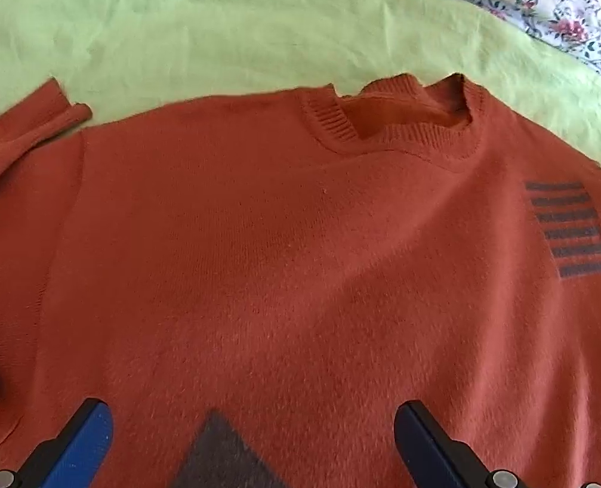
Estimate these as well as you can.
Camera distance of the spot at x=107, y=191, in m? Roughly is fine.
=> 0.19 meters
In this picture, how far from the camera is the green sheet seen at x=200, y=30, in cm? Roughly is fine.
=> 27 centimeters
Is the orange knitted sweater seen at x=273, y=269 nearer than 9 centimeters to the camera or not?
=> nope
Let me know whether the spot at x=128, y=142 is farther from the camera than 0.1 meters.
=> yep
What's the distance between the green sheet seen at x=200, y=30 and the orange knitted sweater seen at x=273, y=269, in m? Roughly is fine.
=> 0.23 meters
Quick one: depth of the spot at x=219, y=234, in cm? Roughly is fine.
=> 19 centimeters
